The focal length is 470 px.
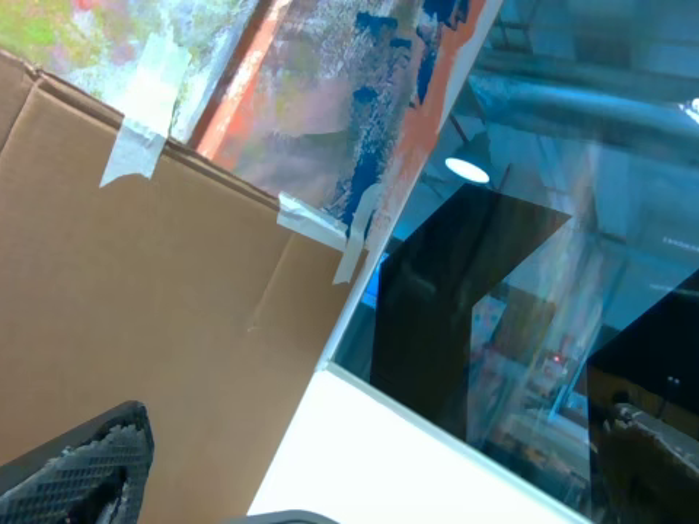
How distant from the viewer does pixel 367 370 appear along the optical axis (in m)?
0.912

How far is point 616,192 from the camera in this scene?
2.473ft

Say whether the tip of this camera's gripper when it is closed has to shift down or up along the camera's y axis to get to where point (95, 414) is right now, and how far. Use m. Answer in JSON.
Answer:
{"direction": "down", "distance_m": 0.149}

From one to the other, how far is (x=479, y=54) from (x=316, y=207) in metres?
0.487

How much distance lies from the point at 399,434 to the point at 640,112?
68.8 centimetres

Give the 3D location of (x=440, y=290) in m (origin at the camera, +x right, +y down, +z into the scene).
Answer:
(0.171, 0.053, 0.875)

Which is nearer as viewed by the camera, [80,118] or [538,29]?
[80,118]

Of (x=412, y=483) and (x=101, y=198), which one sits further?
(x=412, y=483)

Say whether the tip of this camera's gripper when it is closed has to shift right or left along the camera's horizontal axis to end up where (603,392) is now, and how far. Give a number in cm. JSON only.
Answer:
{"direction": "right", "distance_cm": 38.8}

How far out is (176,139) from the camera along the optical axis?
21.15 inches

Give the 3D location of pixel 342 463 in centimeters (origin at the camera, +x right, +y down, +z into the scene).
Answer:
(-1.1, 36.9, 86.3)

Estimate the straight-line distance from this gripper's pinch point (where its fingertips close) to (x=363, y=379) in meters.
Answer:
0.838

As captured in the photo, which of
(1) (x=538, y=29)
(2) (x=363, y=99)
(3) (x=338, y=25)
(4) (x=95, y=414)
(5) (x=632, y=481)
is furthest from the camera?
(1) (x=538, y=29)

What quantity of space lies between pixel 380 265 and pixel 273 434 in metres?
0.378

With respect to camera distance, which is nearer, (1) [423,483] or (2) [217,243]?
(2) [217,243]

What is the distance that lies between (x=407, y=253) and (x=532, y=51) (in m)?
0.453

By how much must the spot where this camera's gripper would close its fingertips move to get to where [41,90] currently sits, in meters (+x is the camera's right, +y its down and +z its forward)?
(-0.271, -0.183, 0.326)

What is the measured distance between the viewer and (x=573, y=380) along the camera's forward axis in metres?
0.731

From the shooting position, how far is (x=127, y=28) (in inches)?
18.07

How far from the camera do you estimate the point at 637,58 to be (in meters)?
0.782

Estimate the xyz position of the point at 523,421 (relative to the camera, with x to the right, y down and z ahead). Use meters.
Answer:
(0.284, 0.260, 0.754)

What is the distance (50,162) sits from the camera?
1.458 feet

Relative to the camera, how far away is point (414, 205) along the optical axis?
93.9 centimetres

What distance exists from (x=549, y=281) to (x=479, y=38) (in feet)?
1.694

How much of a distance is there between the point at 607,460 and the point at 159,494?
0.768 m

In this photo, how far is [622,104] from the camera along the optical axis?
0.778 metres

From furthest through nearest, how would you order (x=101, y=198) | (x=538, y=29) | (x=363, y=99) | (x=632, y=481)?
(x=538, y=29), (x=363, y=99), (x=101, y=198), (x=632, y=481)
